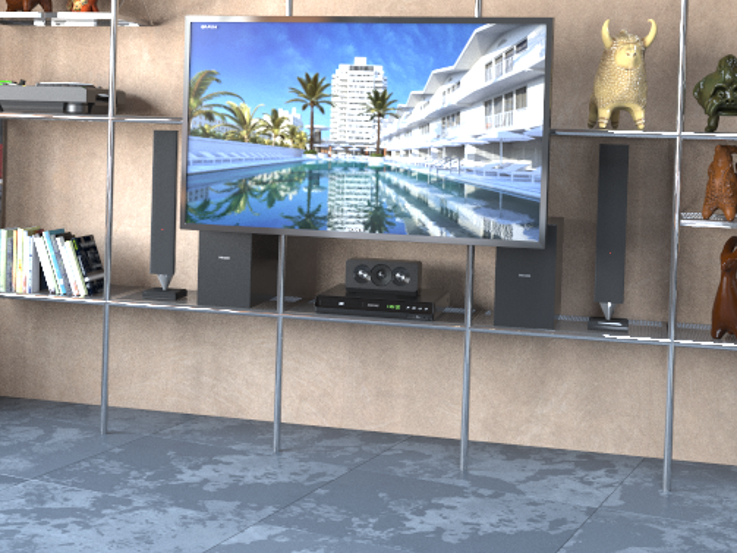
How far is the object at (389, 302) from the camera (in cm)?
398.5
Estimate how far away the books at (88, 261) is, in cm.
420.8
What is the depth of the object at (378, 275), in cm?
397.8
